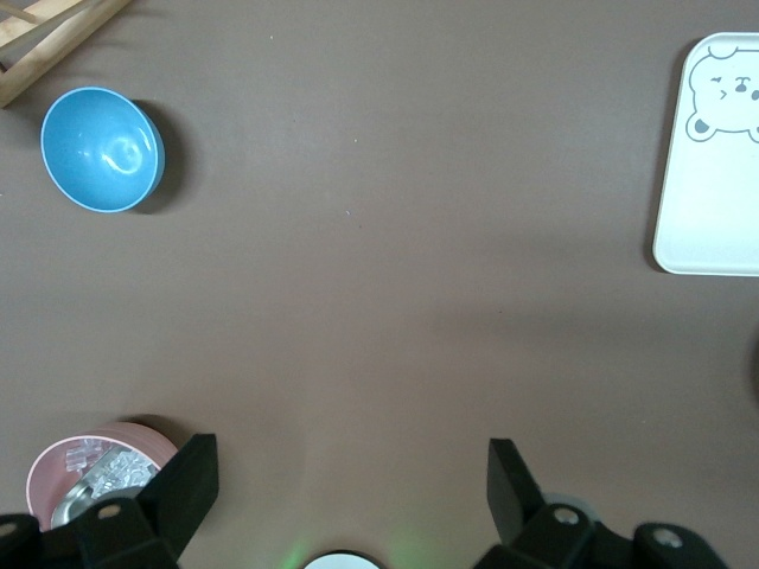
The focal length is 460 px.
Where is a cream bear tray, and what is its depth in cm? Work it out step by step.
Location: (712, 178)
Edge pixels: (705, 38), (705, 274)
Size in the image = 274 - 38 = 236 px
True size ≈ 26.8 cm
Distance = focal length × true size / size in the image = 460 × 26.8 / 236 = 52.2 cm
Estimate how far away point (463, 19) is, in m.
0.514
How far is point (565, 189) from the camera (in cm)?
55.1
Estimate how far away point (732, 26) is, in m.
0.504
